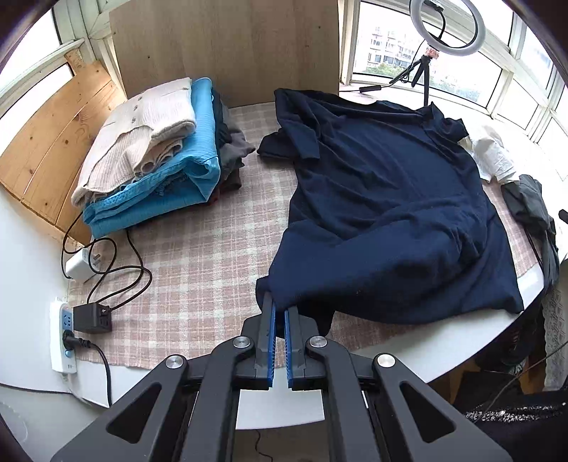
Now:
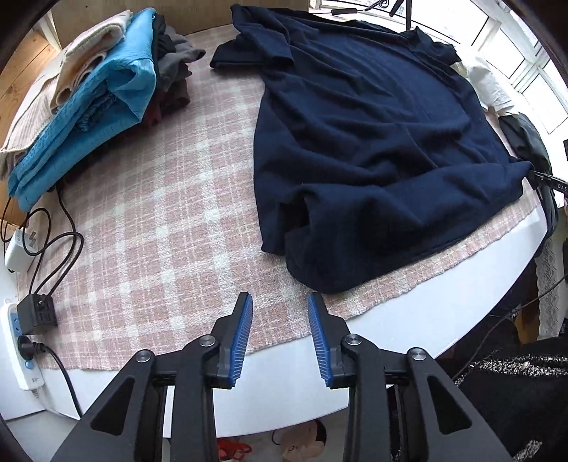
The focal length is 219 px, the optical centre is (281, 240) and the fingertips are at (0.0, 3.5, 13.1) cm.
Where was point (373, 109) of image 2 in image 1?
[376, 203]
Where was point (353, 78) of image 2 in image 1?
[364, 174]
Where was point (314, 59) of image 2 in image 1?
[336, 156]
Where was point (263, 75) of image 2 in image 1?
[296, 169]
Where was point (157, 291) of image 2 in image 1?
[209, 322]
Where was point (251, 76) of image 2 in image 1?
[288, 169]
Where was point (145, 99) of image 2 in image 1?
[211, 186]
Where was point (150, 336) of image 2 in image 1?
[198, 350]
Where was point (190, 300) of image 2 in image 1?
[232, 330]
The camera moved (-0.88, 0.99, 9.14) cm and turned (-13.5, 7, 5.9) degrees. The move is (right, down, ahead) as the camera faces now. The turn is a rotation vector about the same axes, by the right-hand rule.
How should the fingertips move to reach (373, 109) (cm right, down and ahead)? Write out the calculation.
Match in image 1: (376, 203)
Lens distortion: too large to triangulate
Depth by eye: about 18.6 cm
Right of the camera: about 9.7 cm
Down from the camera: about -13.8 cm
Offset = (right, down, depth) - fingertips = (9.7, -13.8, 18.6) - (0.0, 3.5, 13.1) = (9.7, -17.3, 5.5) cm
Between the fingers? no
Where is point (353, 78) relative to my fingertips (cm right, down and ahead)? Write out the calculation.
Match in image 1: (364, 174)
Lens distortion: too large to triangulate
Depth by eye: about 19.5 cm
Right of the camera: about 8.4 cm
Down from the camera: about -19.0 cm
Offset = (right, down, depth) - fingertips = (8.4, -19.0, 19.5) - (0.0, 3.5, 13.1) = (8.4, -22.5, 6.4) cm
Between the fingers? no
